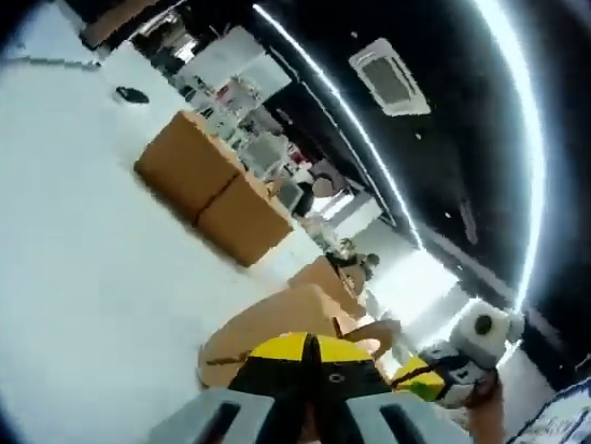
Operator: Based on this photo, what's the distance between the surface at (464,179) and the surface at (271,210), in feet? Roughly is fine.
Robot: The surface at (464,179) and the surface at (271,210) are 10 feet apart.
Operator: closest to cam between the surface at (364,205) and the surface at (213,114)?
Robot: From the camera's viewpoint, the closer of the surface at (364,205) and the surface at (213,114) is the surface at (213,114).
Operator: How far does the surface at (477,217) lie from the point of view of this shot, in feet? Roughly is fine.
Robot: Seen from the camera, the surface at (477,217) lies at a depth of 8 feet.
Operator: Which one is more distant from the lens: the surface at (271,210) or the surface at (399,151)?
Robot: Depth comparison of the surface at (271,210) and the surface at (399,151): the farther is the surface at (399,151).
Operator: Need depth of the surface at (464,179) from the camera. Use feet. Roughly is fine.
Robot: Along the camera's viewing axis, the surface at (464,179) is 8 feet out.
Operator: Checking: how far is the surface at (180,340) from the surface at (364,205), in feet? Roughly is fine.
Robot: The real-world distance between the surface at (180,340) and the surface at (364,205) is approximately 18 feet.
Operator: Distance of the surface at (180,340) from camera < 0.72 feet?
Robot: Yep.
